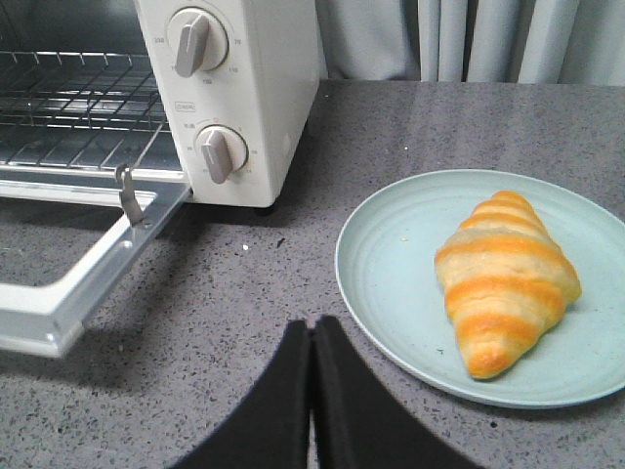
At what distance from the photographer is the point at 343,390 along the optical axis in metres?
0.081

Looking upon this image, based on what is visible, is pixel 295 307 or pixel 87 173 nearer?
pixel 295 307

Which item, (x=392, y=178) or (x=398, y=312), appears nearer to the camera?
(x=398, y=312)

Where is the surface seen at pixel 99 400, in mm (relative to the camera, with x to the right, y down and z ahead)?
(-124, 101, 276)

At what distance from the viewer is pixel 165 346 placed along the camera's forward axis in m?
0.301

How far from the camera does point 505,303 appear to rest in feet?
0.876

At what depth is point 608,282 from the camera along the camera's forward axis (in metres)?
0.314

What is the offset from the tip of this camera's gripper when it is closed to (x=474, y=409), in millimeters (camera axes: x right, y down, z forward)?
(85, 68, 143)

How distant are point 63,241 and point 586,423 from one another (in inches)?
14.81

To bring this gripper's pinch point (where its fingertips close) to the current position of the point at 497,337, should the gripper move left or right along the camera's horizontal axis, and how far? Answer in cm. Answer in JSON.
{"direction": "right", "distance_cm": 9.7}

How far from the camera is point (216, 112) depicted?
312 mm

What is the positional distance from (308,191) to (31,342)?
9.19 inches

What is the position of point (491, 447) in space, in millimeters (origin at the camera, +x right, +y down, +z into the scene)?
(89, 113, 245)

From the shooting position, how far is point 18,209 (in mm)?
417

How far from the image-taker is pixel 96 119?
1.549 ft

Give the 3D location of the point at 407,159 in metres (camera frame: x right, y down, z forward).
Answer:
(0.086, -0.060, 0.448)

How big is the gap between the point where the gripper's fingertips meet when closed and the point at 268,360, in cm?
18.3

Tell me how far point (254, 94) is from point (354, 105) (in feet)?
0.839

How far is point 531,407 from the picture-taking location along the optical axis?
9.47 inches

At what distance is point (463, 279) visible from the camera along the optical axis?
0.285 meters

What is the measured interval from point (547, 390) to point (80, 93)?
19.72 inches

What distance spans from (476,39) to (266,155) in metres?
0.349

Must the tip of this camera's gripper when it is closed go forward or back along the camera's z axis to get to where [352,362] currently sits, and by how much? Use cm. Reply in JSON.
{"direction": "back", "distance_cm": 2.7}

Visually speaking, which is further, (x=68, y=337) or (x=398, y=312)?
(x=398, y=312)

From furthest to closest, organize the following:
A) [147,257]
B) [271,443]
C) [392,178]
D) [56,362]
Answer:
[392,178] → [147,257] → [56,362] → [271,443]

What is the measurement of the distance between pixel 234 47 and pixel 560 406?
0.262 m

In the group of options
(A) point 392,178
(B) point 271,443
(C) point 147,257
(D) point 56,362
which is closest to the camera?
(B) point 271,443
